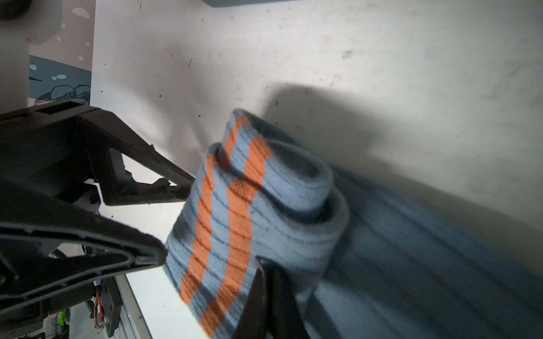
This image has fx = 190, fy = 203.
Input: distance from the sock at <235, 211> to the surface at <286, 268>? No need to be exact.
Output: approx. 3 cm
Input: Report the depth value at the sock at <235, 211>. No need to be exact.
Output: approx. 8 cm
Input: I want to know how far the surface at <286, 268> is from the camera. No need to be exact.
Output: approx. 8 cm
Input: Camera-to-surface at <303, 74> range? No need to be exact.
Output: approx. 9 cm
